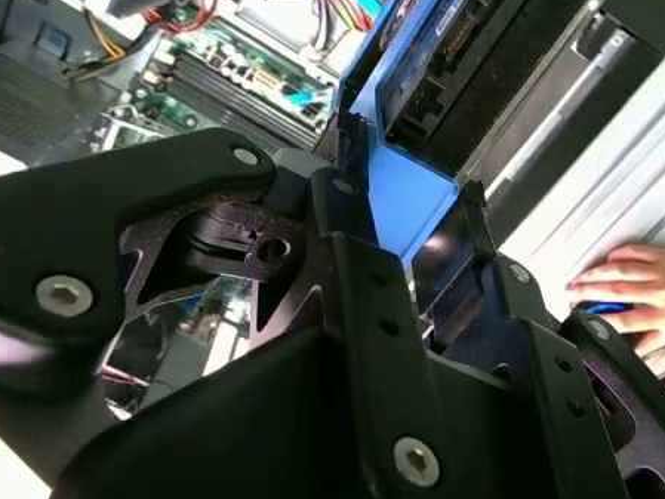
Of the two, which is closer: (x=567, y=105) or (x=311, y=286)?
(x=311, y=286)

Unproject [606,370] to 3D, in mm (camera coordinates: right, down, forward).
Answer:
(52, 23, 109)

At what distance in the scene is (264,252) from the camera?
112 millimetres

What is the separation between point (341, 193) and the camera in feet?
0.374

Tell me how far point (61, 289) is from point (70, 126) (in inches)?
14.80

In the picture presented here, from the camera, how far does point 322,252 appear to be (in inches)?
3.80

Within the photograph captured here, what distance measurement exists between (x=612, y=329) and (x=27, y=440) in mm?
106

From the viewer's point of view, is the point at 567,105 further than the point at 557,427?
Yes

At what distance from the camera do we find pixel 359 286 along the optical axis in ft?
0.284

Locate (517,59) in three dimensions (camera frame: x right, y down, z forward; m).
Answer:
(0.042, -0.043, 0.129)

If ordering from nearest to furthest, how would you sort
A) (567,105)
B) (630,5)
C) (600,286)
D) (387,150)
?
1. (387,150)
2. (630,5)
3. (567,105)
4. (600,286)

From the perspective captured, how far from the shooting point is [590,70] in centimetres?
29.2

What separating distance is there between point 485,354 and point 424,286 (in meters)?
0.032

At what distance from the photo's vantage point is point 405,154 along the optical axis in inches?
5.10

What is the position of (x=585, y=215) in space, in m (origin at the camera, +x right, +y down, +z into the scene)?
(0.228, -0.031, 0.515)

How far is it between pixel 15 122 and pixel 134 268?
0.338 m

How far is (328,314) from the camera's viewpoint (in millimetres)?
85

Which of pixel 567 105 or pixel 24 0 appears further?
pixel 24 0

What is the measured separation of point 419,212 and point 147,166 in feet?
0.209

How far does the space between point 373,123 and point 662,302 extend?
458mm

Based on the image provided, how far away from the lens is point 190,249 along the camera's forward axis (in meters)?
0.105

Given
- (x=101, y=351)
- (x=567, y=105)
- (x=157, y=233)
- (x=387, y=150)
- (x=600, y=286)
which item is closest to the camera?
(x=101, y=351)

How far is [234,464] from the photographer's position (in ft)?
0.209
